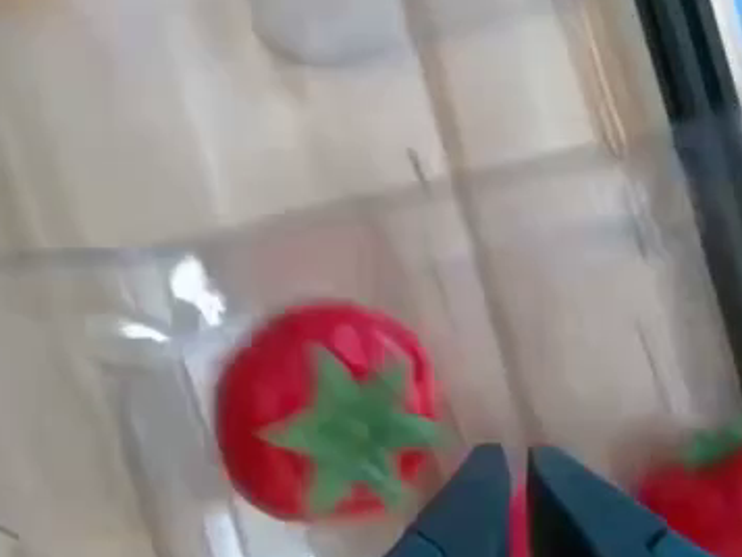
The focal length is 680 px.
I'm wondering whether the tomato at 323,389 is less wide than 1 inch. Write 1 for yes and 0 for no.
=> 0
